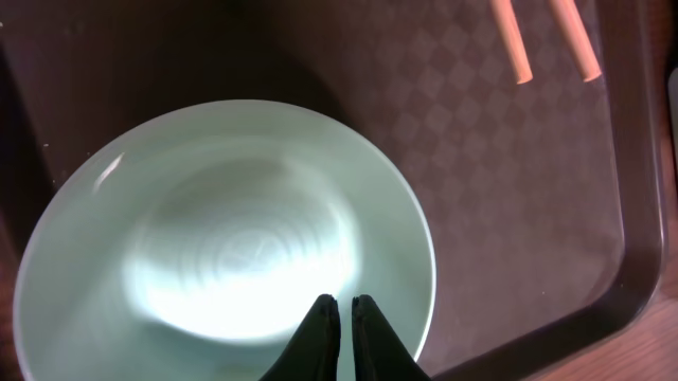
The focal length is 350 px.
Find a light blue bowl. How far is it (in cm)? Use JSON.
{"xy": [241, 211], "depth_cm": 13.8}
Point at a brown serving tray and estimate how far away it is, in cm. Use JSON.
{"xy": [525, 159], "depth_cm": 18.1}
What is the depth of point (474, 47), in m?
0.168
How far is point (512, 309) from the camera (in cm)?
18.7
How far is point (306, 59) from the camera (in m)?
0.147
